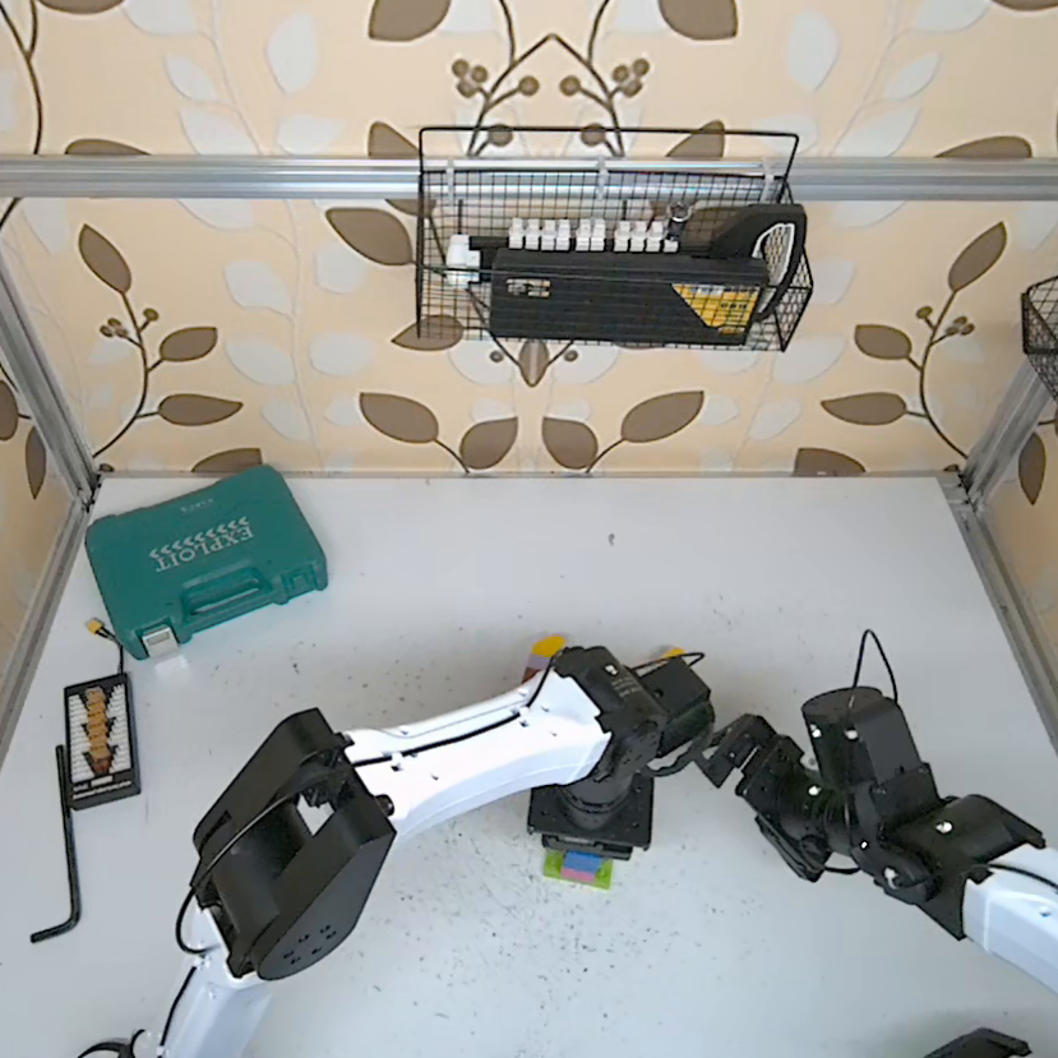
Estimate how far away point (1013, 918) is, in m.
0.544
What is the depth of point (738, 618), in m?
1.089
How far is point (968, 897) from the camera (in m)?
0.570
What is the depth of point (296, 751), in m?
0.519
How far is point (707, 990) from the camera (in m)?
0.839
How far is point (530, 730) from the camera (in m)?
0.586
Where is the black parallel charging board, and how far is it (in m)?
(109, 742), 0.972 m
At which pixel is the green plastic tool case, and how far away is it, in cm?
(179, 571), 107.3 cm
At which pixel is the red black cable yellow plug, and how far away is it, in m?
(121, 669), 1.033 m
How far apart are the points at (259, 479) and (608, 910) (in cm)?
65.5
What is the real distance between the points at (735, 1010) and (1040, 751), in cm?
44.0
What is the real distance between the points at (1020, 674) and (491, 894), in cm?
63.7
